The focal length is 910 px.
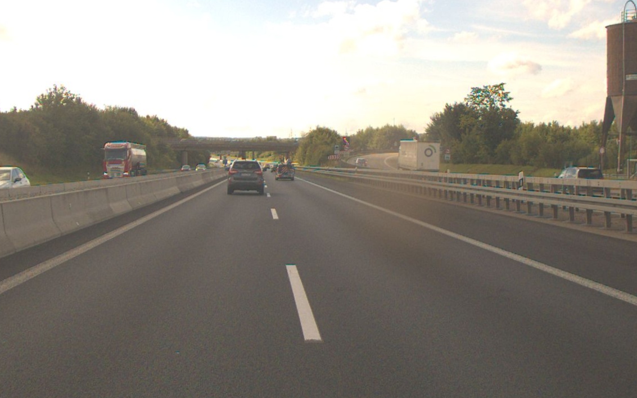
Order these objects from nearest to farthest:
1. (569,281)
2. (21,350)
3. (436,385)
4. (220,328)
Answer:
(436,385)
(21,350)
(220,328)
(569,281)

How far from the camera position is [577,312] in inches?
381

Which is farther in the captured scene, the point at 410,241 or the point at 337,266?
the point at 410,241

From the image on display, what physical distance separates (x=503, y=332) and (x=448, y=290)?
2.62 m

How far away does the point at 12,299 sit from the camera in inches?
398

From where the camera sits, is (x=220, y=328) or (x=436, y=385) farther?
(x=220, y=328)

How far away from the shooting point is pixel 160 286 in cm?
1133

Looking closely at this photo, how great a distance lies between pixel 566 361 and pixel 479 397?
1.42 meters

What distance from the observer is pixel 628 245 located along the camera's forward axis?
1768 cm

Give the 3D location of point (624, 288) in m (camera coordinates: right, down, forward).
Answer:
(3.81, 1.06, 11.46)

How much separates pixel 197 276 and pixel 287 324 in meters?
3.91

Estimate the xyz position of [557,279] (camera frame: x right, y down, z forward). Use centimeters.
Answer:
(322, 102, 1237)

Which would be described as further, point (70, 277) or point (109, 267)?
point (109, 267)

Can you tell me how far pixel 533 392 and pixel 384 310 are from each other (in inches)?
142

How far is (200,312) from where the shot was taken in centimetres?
949

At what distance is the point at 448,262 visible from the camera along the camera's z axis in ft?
47.3

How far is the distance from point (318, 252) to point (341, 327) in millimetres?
7085

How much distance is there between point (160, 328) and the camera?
27.8ft

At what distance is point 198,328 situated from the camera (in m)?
8.59

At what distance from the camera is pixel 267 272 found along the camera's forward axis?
12936 mm

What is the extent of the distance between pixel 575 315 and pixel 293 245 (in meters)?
8.23

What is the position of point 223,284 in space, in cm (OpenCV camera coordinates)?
(-121, 104, 1158)

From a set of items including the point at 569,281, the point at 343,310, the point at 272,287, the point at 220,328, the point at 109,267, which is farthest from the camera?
the point at 109,267
